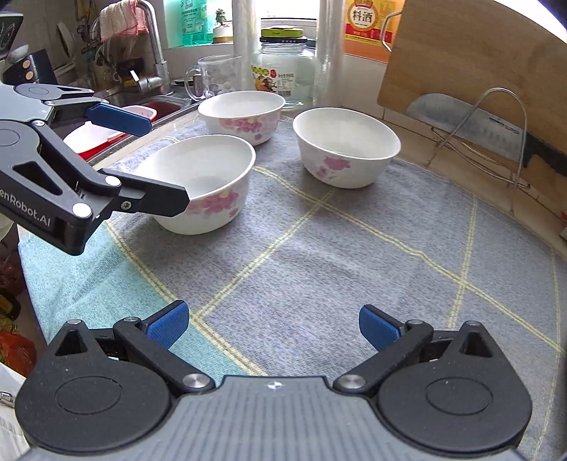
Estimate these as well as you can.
quick q: point (x=319, y=42) farther from cam than point (x=87, y=188)? Answer yes or no.

Yes.

Tell me the distance from the viewpoint to point (x=499, y=255). Tell me briefly.

Roughly 20.1cm.

Say how far point (x=386, y=296) is from point (x=499, y=255). Tell me briefly.

They're about 15.7cm apart.

